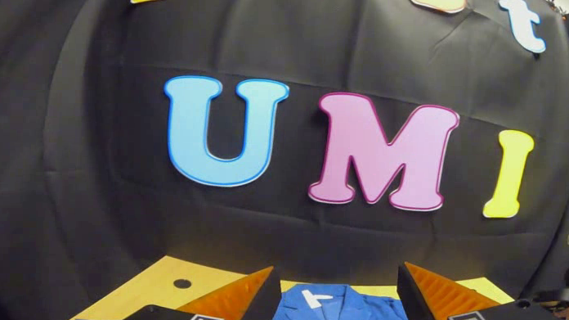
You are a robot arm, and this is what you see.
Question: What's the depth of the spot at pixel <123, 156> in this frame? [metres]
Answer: 0.721 metres.

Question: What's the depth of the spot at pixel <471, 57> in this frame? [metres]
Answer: 0.516 metres.

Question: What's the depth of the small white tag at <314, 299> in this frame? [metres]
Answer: 0.606 metres.

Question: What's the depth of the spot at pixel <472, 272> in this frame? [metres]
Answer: 0.593 metres.

